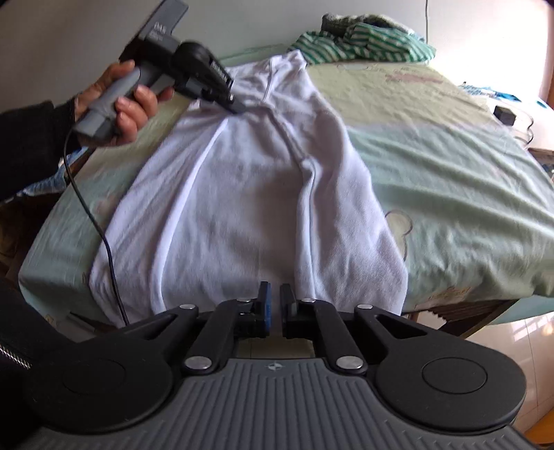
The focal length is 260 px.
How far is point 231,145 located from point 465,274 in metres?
0.283

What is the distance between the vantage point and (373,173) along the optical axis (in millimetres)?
239

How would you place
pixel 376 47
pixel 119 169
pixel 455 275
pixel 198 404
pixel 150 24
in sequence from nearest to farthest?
pixel 198 404
pixel 455 275
pixel 150 24
pixel 119 169
pixel 376 47

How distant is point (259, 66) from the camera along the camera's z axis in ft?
1.497

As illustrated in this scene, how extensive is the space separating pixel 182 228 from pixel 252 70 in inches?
15.32

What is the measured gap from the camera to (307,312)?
0.097m

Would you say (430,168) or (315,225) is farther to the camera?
(430,168)

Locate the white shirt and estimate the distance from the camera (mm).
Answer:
(249,194), 247 mm

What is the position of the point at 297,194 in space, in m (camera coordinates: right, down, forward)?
(0.019, -0.028, 0.233)

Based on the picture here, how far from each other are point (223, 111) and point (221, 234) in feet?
0.800

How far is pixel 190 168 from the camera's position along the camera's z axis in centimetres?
27.9

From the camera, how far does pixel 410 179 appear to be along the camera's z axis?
0.739 feet

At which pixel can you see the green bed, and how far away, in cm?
(450,180), 21.7 cm

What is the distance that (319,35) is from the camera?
0.498 meters

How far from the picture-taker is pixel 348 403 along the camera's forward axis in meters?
0.041

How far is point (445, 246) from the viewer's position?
6.86 inches

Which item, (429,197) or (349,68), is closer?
(429,197)

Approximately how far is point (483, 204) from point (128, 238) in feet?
1.164

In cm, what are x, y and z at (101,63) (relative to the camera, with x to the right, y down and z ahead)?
(-65.4, -60.3, 64.6)
